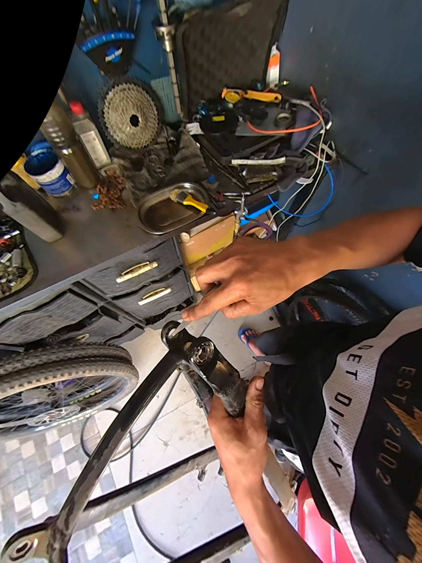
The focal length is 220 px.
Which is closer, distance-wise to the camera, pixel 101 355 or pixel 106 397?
pixel 101 355

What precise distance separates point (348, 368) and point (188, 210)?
583 millimetres

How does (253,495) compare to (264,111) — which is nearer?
(253,495)

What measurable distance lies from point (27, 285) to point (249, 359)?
1091 millimetres

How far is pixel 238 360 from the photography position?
128.9cm

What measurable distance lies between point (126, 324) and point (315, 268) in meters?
1.076

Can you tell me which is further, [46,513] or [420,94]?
[46,513]

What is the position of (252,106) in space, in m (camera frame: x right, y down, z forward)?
(0.135, -0.572, 0.720)

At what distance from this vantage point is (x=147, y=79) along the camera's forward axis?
0.662m

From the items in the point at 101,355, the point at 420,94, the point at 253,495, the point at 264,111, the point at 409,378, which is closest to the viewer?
the point at 409,378

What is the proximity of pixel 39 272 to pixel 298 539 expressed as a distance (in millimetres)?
767

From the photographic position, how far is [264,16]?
0.635 meters

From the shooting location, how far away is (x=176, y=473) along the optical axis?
0.386 m

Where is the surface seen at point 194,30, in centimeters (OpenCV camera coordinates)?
(-4.2, -64.9, 56.9)

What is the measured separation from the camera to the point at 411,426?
0.604ft

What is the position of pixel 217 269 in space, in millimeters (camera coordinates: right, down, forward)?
(8, -14, 258)

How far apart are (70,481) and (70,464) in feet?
0.237

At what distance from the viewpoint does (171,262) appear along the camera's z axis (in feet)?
2.746

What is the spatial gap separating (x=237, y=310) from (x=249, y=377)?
1.124 metres

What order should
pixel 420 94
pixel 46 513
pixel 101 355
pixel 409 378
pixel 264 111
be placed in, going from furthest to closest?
pixel 46 513 > pixel 101 355 > pixel 264 111 > pixel 420 94 > pixel 409 378

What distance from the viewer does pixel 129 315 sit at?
42.98 inches

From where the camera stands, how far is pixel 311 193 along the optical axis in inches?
32.22

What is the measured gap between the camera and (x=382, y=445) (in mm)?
204
